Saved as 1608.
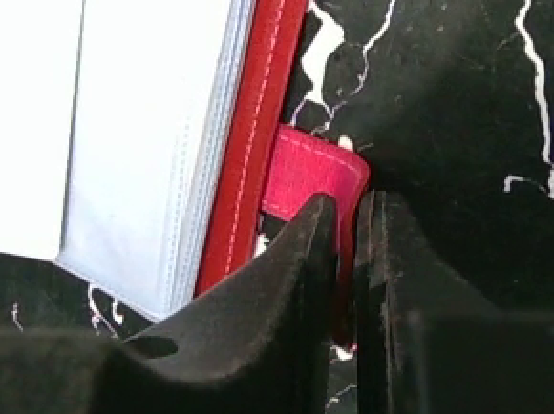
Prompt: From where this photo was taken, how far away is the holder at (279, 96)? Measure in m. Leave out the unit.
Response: 0.153

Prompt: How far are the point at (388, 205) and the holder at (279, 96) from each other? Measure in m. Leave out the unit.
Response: 0.036

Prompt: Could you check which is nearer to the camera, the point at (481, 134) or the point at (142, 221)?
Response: point at (481, 134)

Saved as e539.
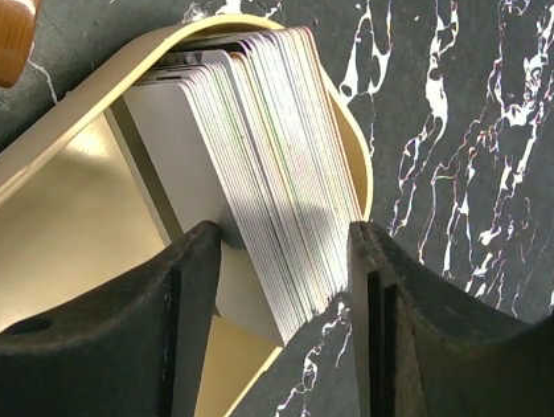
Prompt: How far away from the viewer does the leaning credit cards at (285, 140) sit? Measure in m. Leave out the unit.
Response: 0.148

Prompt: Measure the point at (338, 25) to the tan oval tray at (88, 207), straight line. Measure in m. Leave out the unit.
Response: 0.127

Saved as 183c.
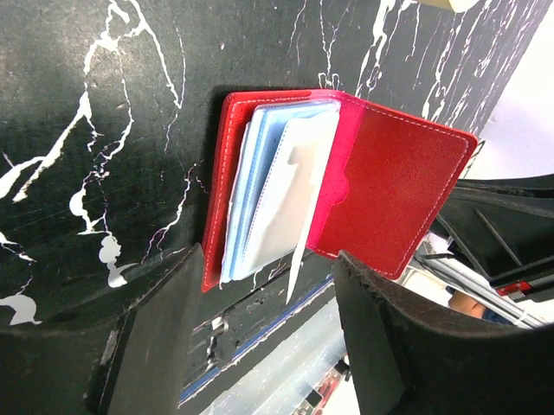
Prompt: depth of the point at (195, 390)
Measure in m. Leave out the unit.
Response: 0.256

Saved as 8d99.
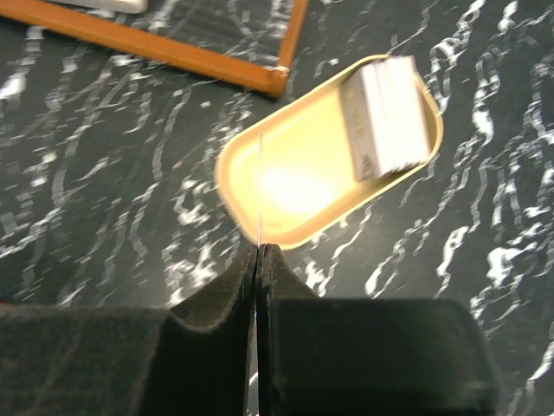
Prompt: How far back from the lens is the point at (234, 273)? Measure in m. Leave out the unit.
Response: 0.105

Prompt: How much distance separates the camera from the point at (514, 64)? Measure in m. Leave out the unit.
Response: 0.333

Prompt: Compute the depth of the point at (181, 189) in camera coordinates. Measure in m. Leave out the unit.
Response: 0.308

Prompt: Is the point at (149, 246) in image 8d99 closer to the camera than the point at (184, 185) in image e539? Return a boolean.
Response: False

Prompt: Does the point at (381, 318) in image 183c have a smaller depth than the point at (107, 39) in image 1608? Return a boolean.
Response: True

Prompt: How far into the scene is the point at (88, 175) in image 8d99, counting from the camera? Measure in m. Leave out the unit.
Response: 0.301

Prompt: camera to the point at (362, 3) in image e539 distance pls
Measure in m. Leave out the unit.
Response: 0.226

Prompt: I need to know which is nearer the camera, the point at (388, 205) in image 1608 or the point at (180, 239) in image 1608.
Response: point at (388, 205) in image 1608

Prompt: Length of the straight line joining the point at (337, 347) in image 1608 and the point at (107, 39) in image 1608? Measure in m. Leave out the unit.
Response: 0.086

